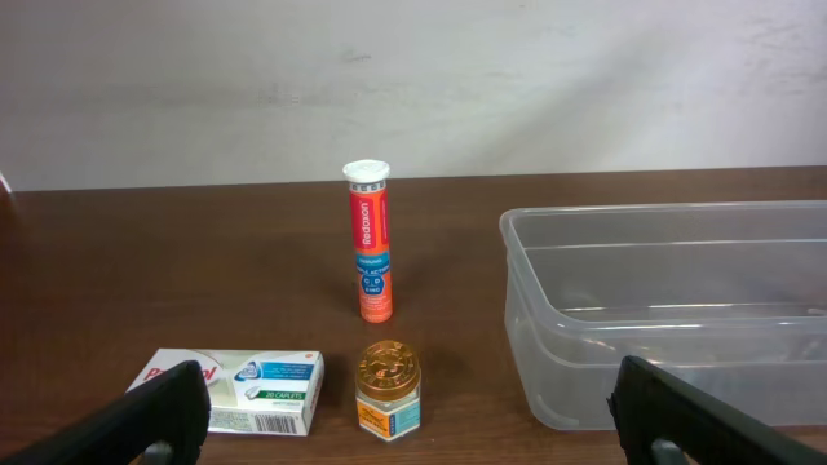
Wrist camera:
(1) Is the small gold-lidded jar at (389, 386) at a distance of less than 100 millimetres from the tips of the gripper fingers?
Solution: No.
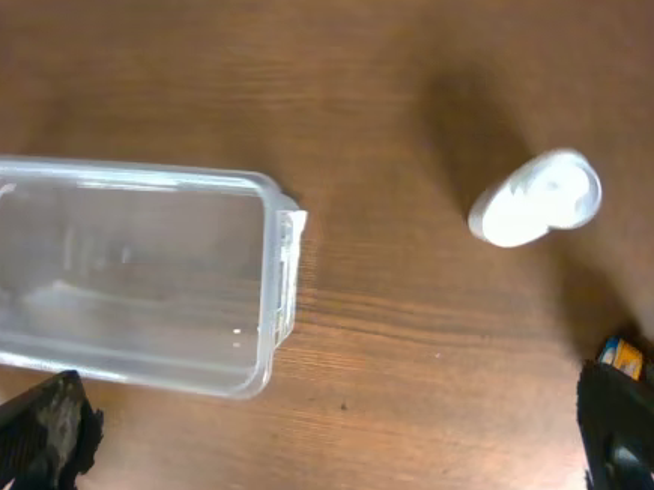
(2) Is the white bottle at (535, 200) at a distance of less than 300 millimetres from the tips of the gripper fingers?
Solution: Yes.
